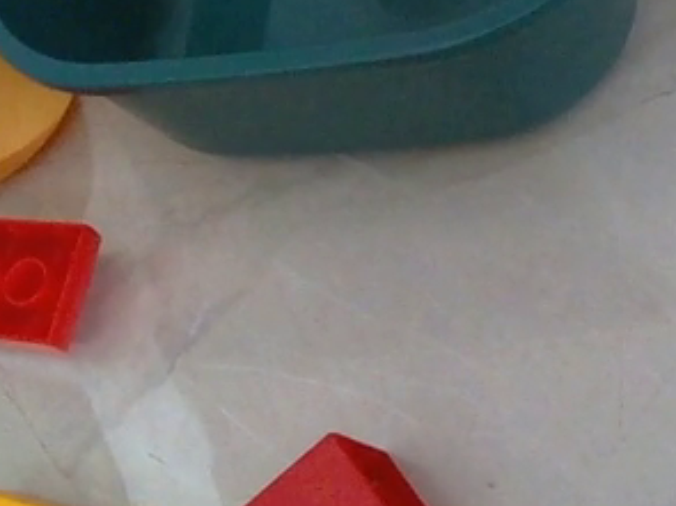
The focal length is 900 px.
point [333, 356] depth from viewpoint (cm) = 22.6
estimated depth of point [53, 344] (cm) = 23.4
depth to point [386, 282] (cm) = 22.7
more distant: point [461, 179] or point [30, 159] = point [30, 159]
shallower of point [360, 406] and point [95, 303] = point [360, 406]
